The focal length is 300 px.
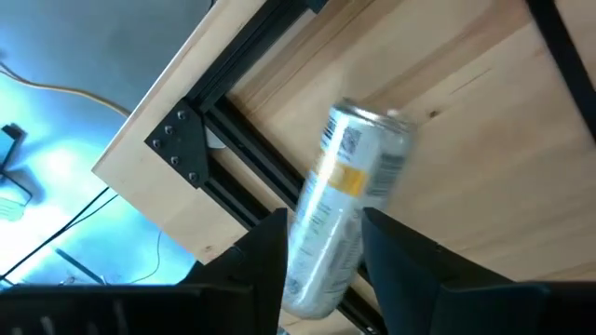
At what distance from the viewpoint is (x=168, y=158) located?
0.253m

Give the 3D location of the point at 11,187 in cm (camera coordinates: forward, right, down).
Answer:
(168.9, -163.3, 9.6)

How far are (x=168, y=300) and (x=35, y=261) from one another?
281.1 centimetres

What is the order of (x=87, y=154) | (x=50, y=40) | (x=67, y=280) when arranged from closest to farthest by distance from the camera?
(x=50, y=40)
(x=87, y=154)
(x=67, y=280)

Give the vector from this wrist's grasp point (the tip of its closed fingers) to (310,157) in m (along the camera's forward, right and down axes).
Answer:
(0.146, -0.001, -0.030)

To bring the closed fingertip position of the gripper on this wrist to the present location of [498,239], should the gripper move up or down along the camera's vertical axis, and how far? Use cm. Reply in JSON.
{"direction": "down", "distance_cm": 4.1}

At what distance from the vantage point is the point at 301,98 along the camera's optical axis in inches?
9.03

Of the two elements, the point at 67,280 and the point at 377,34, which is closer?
the point at 377,34

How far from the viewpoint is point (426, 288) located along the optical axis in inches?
2.49

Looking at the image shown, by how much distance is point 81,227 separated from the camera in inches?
69.74

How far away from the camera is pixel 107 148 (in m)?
0.291

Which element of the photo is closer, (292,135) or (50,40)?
(292,135)

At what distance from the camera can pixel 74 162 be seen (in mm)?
1484

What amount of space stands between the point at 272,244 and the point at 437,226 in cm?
23.1

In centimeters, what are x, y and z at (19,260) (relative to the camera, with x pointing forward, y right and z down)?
(211.5, -199.1, 63.5)

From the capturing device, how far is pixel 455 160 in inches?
9.05

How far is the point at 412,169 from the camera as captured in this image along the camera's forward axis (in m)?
0.242

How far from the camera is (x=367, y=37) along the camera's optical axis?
7.79 inches

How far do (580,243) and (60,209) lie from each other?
2.183 metres

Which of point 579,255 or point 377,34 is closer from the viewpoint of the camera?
point 377,34

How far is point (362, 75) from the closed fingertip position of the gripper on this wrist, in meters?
0.137

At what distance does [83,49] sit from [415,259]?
145.0 cm

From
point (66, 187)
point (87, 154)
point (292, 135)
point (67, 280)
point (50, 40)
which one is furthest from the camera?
point (67, 280)

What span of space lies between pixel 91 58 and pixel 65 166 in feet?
2.191

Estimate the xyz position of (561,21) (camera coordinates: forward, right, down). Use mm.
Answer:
(173, 151, -86)

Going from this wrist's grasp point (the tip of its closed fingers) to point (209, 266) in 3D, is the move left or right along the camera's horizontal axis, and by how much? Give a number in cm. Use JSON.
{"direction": "left", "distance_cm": 3.0}

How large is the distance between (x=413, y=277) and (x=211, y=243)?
300 mm
